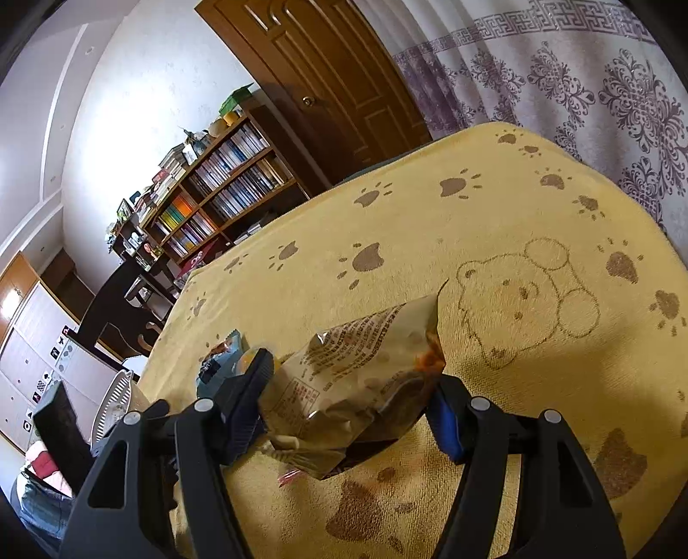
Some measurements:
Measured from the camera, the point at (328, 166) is 1.666 meters away.
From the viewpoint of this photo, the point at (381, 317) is 0.101 meters away.
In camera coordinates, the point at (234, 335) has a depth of 0.320 meters.
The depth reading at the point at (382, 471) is 0.135 meters.
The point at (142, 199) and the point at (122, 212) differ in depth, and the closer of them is the point at (142, 199).
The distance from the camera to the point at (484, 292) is 0.182 meters.
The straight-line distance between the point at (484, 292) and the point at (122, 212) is 3.331 meters.
